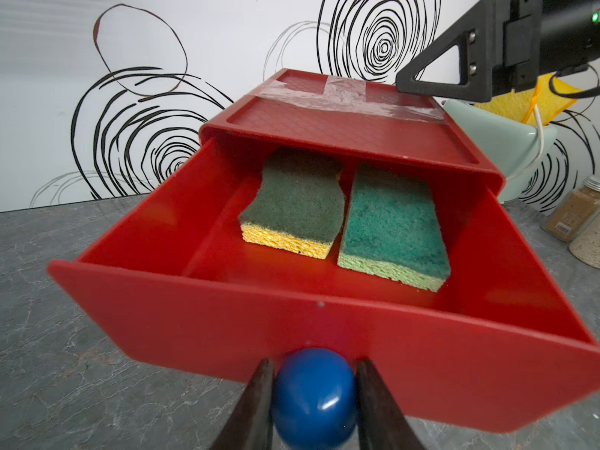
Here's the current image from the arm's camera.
What's the camera depth reading for point column 107, row 255 (centimeters)? Leave out the unit.
10.3
What's the camera depth reading for point column 156, row 326 (centimeters)? Leave out the unit.
9.8
What's the camera depth reading for point column 102, row 405 (centimeters)? Leave out the unit.
24.1
What's the camera depth reading for point column 567, row 260 (centimeters)? Leave out the unit.
43.1
What's the camera depth reading for point column 138, row 108 (centimeters)? Leave out the unit.
45.8
What's the camera depth reading for point column 498, row 208 (centimeters)? Leave out the unit.
13.6
Would you say point column 232, row 175 lies more than 14cm from where the camera is?
yes
